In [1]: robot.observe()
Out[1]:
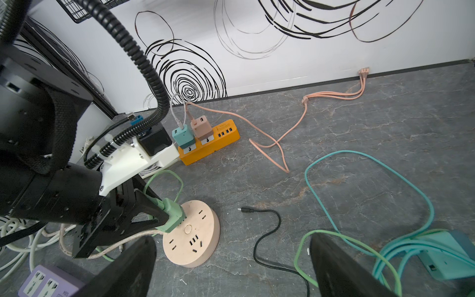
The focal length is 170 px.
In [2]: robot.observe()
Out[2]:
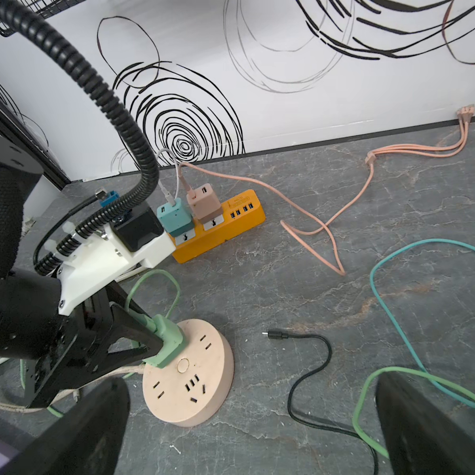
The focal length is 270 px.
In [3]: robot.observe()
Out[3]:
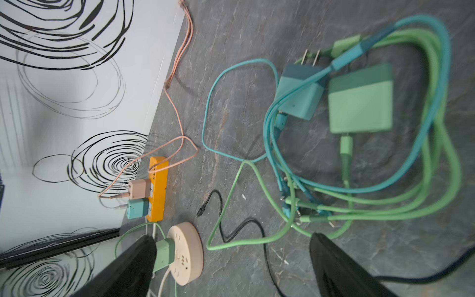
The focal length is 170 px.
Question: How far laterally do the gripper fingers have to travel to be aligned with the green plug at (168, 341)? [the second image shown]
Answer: Left 8.4 cm.

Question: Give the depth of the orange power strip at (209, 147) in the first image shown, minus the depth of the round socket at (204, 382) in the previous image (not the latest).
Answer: 13.3 cm.

